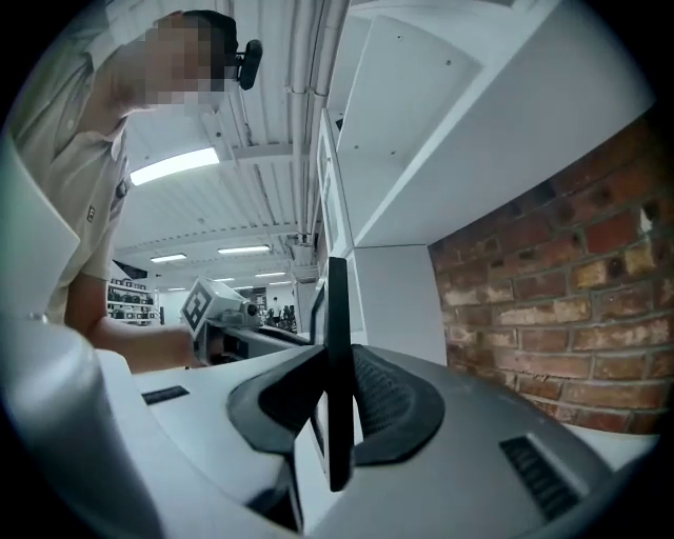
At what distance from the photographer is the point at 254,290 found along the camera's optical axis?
376.8cm

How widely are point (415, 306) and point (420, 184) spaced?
303mm

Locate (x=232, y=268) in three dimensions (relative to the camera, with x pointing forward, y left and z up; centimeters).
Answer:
(359.8, 275.4, -2.1)

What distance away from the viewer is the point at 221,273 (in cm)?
355.5

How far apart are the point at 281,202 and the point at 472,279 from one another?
2873mm

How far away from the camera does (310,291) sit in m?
2.580

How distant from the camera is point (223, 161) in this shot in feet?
4.190

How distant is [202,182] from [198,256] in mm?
2604

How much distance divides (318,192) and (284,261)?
2423mm

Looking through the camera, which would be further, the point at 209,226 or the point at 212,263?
the point at 212,263

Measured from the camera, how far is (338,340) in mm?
101

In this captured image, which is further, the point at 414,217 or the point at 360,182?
the point at 360,182

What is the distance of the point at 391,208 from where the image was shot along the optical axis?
0.723 feet

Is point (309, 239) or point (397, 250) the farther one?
point (309, 239)

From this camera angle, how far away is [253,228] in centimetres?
312.1

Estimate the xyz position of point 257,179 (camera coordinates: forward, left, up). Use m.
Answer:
(1.949, 1.182, 1.271)

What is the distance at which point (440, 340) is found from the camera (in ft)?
1.210

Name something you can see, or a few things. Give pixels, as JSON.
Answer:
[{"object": "brick wall", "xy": [547, 283]}]
